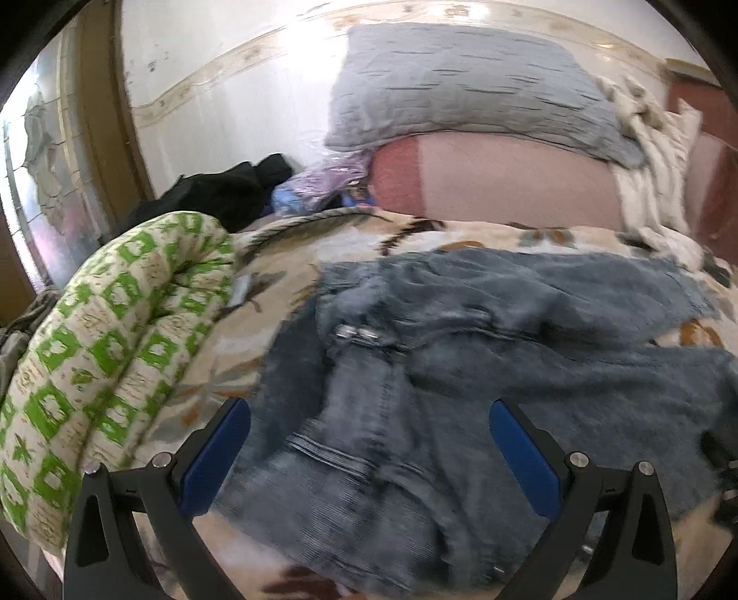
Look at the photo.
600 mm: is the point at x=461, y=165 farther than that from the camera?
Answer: no
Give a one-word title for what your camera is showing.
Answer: Denim
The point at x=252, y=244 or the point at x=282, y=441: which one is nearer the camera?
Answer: point at x=282, y=441
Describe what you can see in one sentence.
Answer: A denim garment lies spread out on a bed with a patterned cover, with a folded green and white quilt on the left, a grey pillow at the back, and two black grippers with blue pads in the foreground.
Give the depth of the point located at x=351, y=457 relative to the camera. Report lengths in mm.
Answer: 161
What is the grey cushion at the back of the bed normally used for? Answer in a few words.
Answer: Resting your head on
